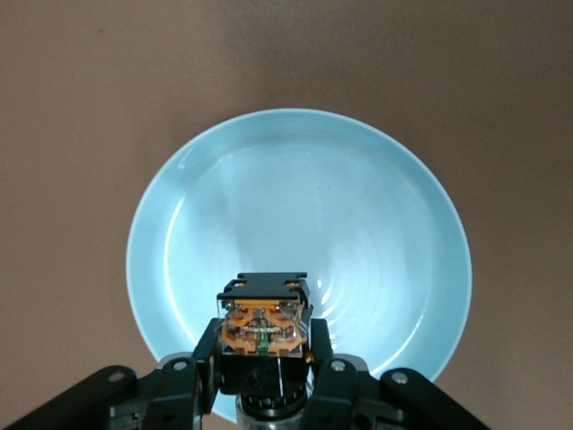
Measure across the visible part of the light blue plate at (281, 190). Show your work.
Physical size ≈ 17.9 cm
Opposite edges: (131, 226), (468, 252)
Size in pixels = √((468 - 131)² + (252 - 226)²) = 338 px
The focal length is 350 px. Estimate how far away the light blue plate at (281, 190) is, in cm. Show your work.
Depth = focal length · physical size / size in pixels = 350 · 17.9 / 338 = 18.5 cm
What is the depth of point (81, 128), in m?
0.204
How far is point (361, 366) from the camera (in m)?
0.144
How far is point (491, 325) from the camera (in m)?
0.201
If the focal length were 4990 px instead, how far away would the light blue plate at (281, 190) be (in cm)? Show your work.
Depth = focal length · physical size / size in pixels = 4990 · 17.9 / 338 = 264.3 cm
